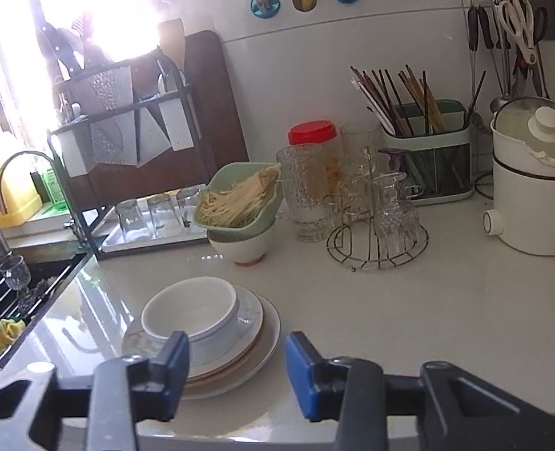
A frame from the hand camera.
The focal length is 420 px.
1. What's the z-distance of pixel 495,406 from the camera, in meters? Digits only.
0.071
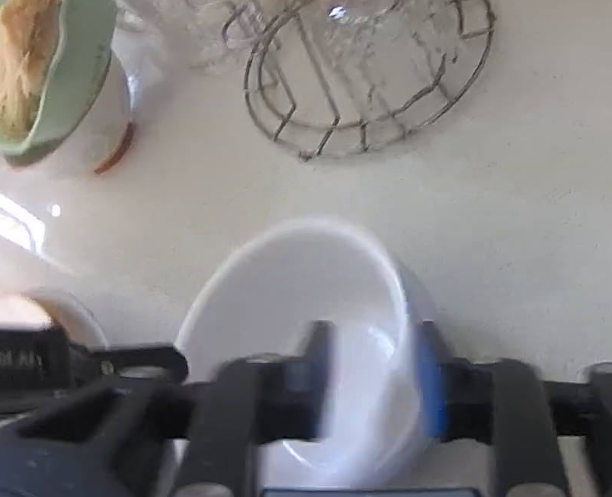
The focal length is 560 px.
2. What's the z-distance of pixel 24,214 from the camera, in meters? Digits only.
0.447
